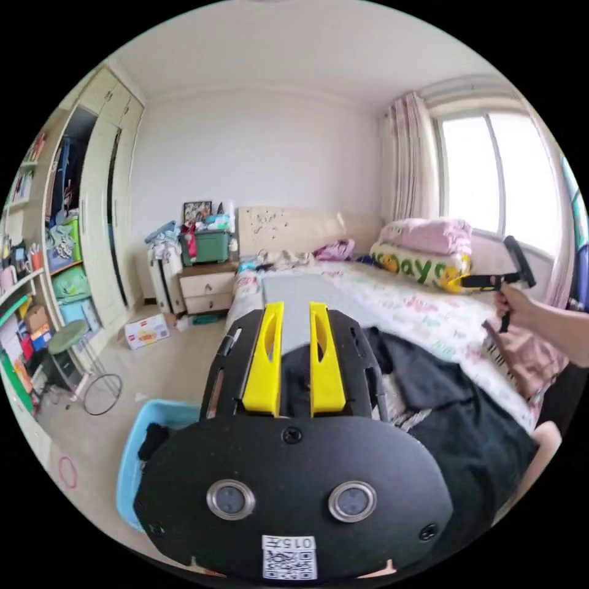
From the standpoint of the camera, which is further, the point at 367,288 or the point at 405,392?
the point at 367,288

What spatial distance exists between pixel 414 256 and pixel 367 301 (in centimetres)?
79.8

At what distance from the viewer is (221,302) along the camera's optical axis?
154.6 centimetres

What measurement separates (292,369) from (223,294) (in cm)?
130.7

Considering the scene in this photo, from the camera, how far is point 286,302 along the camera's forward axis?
0.857 m

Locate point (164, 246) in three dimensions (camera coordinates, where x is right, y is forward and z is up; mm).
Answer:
(-1196, 1261, 486)

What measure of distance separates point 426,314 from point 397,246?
0.963m

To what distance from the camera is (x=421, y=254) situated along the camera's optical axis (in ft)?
3.859

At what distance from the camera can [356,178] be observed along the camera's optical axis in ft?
6.609

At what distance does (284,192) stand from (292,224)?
1.392 feet

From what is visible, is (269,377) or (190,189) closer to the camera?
(269,377)

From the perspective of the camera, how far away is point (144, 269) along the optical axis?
1711mm

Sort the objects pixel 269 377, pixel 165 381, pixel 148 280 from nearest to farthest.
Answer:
pixel 269 377, pixel 165 381, pixel 148 280

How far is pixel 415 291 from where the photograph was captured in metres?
1.083

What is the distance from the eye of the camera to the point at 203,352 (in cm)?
119.2

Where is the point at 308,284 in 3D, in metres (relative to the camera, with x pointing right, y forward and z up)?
(0.082, 1.108, 0.098)

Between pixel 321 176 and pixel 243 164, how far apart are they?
989 millimetres

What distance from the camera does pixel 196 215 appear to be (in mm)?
1670

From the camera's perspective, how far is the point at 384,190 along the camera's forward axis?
6.942 ft

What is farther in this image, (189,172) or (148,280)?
(148,280)

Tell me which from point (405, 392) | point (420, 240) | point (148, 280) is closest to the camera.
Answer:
point (405, 392)

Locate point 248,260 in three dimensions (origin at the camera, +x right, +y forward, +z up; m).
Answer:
(-0.445, 1.578, 0.377)

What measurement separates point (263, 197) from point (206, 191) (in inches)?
27.28
